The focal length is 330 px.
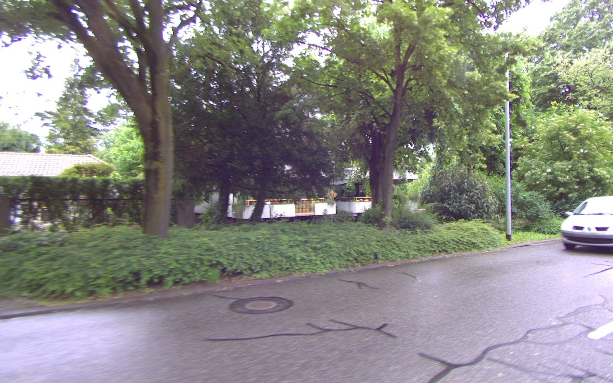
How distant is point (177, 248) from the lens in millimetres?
6392

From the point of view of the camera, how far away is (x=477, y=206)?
42.6ft

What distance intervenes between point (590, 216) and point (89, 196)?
49.1 ft

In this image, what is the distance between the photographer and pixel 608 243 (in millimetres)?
10264

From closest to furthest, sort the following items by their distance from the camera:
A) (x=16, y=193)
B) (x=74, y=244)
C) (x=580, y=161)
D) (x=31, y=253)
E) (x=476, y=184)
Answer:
(x=31, y=253), (x=74, y=244), (x=16, y=193), (x=476, y=184), (x=580, y=161)

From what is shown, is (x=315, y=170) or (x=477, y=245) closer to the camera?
(x=477, y=245)

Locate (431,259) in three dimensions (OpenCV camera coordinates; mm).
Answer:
(3482, 1824, 9316)

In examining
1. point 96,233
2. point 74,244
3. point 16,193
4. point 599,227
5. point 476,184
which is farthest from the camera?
point 476,184

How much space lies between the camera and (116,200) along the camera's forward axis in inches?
392

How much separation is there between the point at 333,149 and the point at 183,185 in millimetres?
6802

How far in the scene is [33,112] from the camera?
795 cm

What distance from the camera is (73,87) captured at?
23.8 ft

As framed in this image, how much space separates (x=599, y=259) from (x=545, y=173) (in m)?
9.11

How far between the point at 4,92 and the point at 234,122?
5.47m

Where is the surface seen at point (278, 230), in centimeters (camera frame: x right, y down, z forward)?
(-68, 92, 822)

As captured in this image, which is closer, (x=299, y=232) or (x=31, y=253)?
(x=31, y=253)

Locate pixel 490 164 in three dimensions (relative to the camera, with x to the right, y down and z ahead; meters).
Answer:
(11.91, -1.66, 21.61)

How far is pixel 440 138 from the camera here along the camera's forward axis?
45.3ft

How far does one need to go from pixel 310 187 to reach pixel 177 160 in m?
7.53

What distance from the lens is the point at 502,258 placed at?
8.36 metres

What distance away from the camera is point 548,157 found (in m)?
16.1

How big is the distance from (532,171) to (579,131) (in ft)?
7.90

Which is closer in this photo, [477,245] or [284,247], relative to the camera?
[284,247]
